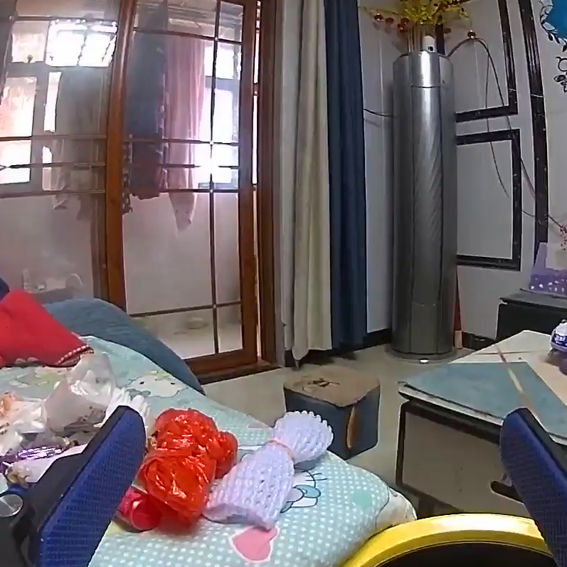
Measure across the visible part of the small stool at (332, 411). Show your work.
Actual size ≈ 31.1 cm
Endpoints: (287, 410), (378, 413)
Size in pixels = sqrt((378 - 287)^2 + (413 - 410)^2) = 91 px
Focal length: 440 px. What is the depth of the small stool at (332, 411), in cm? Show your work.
Depth = focal length * actual size / size in pixels = 440 * 31.1 / 91 = 150.4 cm
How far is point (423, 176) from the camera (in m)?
2.341
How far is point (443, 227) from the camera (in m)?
2.382
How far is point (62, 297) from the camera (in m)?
1.754
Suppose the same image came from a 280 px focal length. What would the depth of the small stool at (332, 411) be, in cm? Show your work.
Depth = focal length * actual size / size in pixels = 280 * 31.1 / 91 = 95.7 cm
